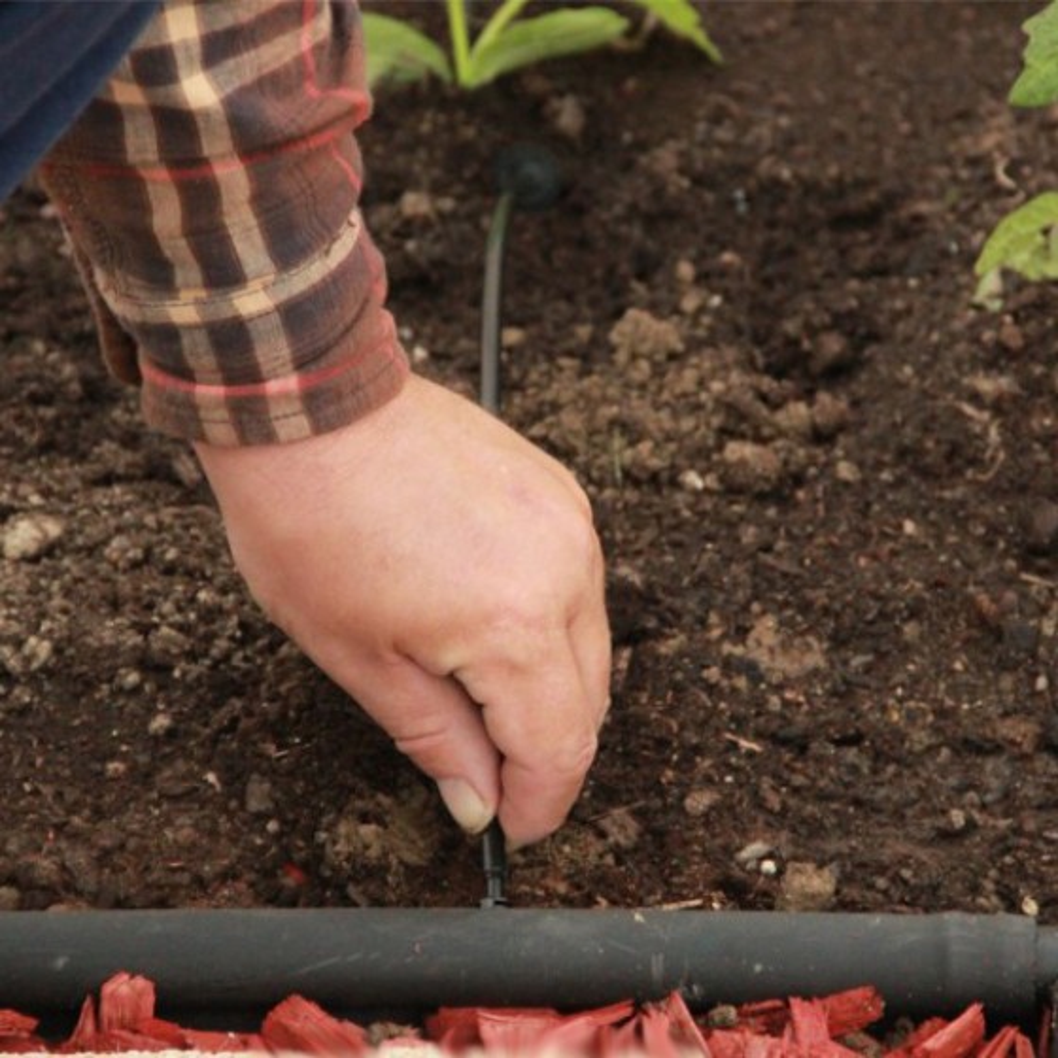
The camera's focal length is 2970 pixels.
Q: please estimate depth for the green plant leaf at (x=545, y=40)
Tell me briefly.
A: The camera is 89.9 centimetres from the green plant leaf at (x=545, y=40).
